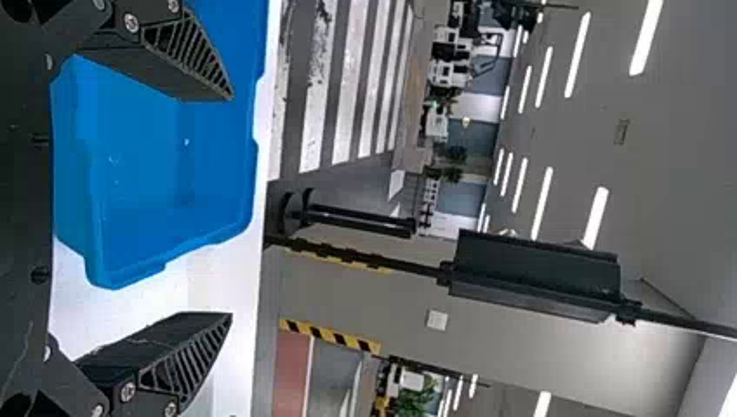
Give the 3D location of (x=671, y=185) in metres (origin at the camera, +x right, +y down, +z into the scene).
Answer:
(2.341, -0.171, 2.879)

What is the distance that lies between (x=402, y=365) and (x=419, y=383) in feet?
2.551

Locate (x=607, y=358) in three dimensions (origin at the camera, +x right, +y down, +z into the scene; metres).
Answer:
(1.514, 0.965, 2.365)

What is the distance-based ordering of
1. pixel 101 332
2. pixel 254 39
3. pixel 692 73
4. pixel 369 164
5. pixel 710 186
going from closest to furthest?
pixel 101 332, pixel 254 39, pixel 710 186, pixel 692 73, pixel 369 164

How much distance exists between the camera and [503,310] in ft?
8.102

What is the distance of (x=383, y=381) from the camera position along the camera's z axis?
32.345 feet

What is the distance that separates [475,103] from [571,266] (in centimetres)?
1074.4

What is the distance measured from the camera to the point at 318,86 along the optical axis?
2856mm

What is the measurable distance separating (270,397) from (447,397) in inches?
304.48

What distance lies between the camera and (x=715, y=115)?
2557 mm

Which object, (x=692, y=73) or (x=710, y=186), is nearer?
(x=710, y=186)

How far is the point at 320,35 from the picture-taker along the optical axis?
2.688m

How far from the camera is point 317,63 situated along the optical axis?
272.9 centimetres

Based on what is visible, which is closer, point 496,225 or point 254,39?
point 254,39

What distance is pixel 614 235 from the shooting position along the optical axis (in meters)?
3.611

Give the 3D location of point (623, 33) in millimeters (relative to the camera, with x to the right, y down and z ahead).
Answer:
(3000, -2050, 4395)

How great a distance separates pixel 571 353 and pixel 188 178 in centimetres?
265.9

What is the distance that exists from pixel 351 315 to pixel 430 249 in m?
0.792

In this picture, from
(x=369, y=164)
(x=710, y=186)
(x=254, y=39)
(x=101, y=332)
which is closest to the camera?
(x=101, y=332)

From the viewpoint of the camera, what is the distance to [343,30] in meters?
3.092

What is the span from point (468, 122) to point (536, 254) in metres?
10.622

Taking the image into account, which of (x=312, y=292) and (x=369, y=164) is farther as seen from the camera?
(x=369, y=164)

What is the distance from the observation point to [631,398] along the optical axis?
7.774 feet
